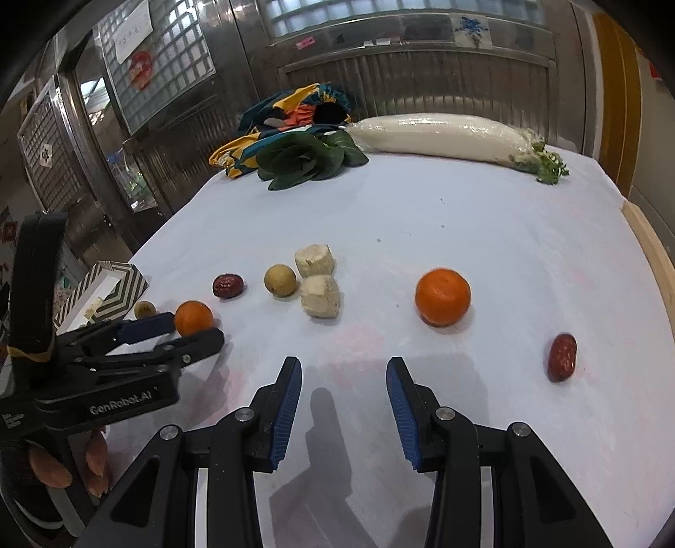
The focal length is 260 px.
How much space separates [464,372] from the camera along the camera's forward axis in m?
0.13

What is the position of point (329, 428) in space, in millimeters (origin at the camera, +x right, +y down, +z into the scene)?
(-5, 68, 125)

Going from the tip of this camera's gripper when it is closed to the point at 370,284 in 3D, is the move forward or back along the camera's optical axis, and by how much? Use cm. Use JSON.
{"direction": "forward", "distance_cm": 5.8}

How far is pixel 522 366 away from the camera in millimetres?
120

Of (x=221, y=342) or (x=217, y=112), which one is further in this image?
(x=217, y=112)

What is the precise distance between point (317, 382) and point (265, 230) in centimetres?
19.4

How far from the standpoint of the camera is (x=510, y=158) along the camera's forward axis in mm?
264

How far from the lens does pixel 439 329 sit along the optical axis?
0.494ft

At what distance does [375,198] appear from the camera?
271mm

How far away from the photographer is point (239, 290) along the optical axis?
208 millimetres

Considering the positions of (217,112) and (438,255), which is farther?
(217,112)

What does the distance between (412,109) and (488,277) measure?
0.50 m

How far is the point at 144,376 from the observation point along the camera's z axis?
94 millimetres

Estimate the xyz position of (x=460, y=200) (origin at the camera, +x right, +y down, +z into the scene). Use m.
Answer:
(0.128, -0.105, 0.239)

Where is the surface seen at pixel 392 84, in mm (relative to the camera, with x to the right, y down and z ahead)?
(117, -468, 414)

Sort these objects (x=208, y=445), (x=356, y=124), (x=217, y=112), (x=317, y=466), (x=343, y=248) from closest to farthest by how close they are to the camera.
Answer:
(x=208, y=445)
(x=317, y=466)
(x=343, y=248)
(x=356, y=124)
(x=217, y=112)

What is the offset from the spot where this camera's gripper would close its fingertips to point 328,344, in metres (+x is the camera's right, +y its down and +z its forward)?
(-0.008, -0.009, 0.032)

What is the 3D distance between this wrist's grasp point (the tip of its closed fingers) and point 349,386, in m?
0.02

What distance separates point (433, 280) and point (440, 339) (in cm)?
3.5

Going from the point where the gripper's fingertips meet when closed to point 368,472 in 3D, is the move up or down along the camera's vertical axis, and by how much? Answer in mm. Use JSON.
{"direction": "down", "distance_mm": 47}

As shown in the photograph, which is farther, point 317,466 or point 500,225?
point 500,225

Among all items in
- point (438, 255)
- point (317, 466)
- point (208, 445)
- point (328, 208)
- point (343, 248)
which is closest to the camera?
point (208, 445)

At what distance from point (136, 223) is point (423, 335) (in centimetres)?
213.7

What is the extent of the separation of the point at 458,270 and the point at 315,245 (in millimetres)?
114

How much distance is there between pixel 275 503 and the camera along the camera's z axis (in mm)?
100

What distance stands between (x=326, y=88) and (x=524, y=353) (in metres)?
0.57

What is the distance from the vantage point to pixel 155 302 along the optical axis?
0.793 ft
